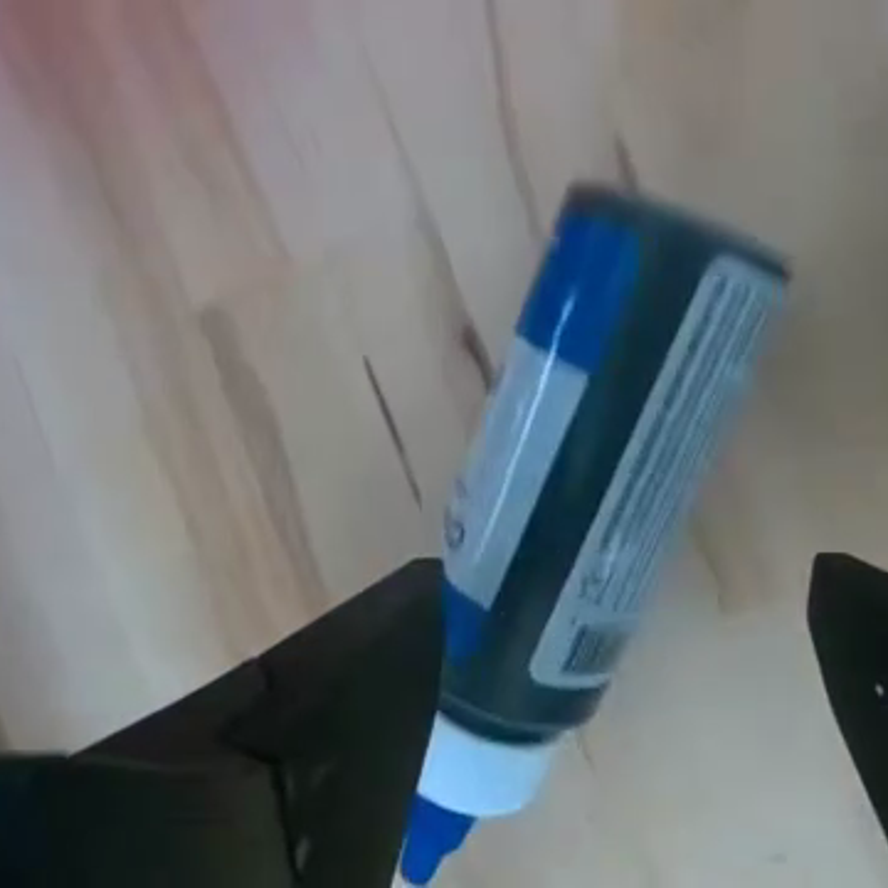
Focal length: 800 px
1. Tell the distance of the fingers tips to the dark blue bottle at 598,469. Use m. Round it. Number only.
0.02
